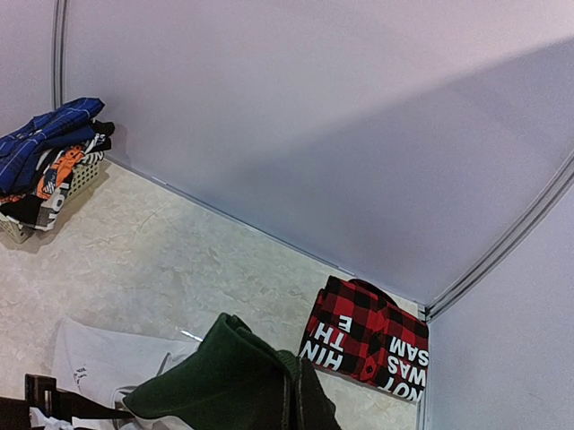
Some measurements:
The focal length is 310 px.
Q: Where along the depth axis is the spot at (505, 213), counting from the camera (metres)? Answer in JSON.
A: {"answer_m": 0.539}
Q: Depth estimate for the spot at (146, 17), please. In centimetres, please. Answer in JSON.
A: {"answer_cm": 49.3}
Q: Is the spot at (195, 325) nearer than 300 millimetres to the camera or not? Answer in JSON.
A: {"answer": false}
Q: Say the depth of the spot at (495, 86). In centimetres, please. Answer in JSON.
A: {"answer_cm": 41.2}
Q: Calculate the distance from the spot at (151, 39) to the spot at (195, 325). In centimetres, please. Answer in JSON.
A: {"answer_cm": 57.1}
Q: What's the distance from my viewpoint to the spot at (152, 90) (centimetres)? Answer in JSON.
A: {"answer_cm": 59.0}
